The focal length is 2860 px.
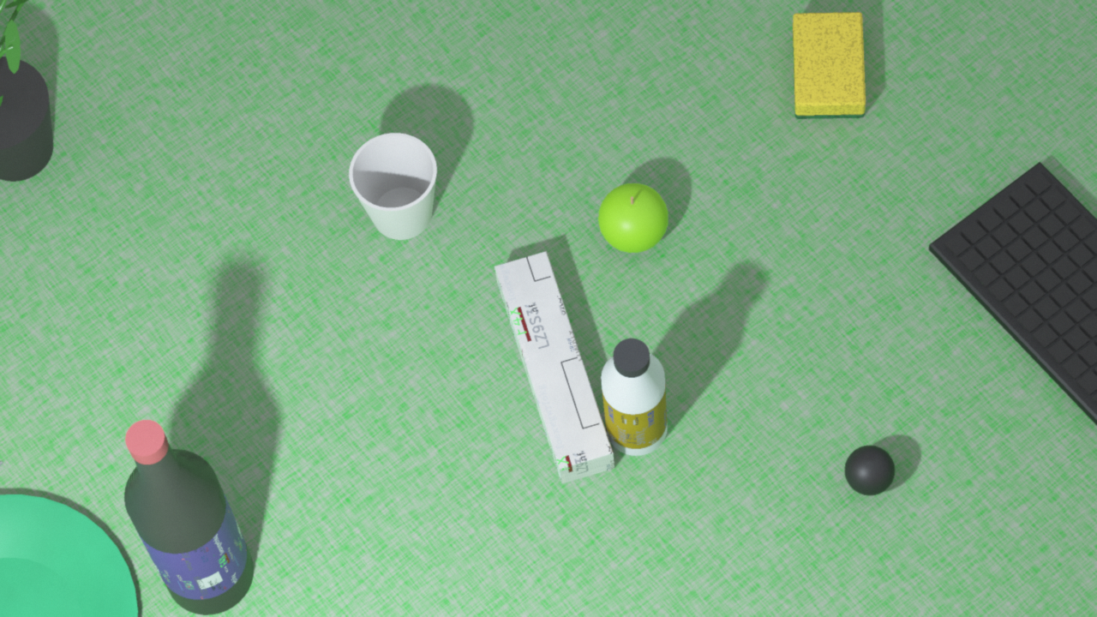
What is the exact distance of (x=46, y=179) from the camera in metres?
2.616

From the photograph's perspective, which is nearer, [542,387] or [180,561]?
[180,561]

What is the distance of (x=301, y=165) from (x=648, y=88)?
32.5cm

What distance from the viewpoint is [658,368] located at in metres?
2.374

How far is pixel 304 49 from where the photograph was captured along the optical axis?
2.659m

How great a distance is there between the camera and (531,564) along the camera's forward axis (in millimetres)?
2431

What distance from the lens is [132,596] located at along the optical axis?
241.4 centimetres

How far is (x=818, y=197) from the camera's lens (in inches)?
100.94

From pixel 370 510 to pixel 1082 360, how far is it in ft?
2.056

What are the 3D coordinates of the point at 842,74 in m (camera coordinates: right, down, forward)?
(0.266, -0.211, 2.584)

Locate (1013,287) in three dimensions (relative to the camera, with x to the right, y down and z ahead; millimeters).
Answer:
(406, -18, 2500)

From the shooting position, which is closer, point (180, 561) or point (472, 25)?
point (180, 561)

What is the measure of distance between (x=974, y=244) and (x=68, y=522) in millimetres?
824

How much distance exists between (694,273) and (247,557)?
1.543ft

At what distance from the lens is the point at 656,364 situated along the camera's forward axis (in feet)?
7.786

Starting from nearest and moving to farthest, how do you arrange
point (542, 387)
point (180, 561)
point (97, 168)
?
point (180, 561) → point (542, 387) → point (97, 168)

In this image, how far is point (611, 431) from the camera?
244.5 centimetres

